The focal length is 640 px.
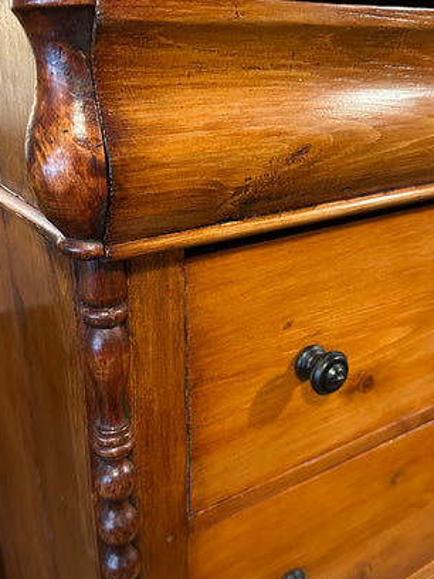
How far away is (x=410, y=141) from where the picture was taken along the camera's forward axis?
0.48 metres

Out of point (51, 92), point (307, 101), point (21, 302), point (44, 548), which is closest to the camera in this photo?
point (51, 92)

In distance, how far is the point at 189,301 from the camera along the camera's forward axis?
44cm

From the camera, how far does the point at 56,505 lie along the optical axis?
0.57m

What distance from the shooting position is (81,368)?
0.43 metres

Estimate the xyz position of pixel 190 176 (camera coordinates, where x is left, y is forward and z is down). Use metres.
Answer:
(0.02, 0.38, -0.07)

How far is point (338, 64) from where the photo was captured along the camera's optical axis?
43cm

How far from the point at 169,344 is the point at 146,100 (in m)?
0.17

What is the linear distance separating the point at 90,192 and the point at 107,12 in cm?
9

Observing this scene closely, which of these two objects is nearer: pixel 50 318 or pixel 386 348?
pixel 50 318

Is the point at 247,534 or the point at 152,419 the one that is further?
the point at 247,534

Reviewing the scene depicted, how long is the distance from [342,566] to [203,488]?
245mm

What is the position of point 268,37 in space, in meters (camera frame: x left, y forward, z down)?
(-0.03, 0.39, -0.15)

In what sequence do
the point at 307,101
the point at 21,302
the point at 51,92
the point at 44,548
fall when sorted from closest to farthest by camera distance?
1. the point at 51,92
2. the point at 307,101
3. the point at 21,302
4. the point at 44,548

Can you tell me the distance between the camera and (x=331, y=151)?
44cm

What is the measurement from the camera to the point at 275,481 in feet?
1.83

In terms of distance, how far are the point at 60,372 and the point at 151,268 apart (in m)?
0.12

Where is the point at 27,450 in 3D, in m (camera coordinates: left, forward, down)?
(0.19, 0.64, 0.16)

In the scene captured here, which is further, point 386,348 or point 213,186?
point 386,348

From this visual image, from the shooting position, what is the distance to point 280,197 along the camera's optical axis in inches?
17.0

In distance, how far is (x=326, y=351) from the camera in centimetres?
54

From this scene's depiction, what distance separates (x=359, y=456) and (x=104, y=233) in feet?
1.25

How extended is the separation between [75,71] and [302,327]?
0.27 metres
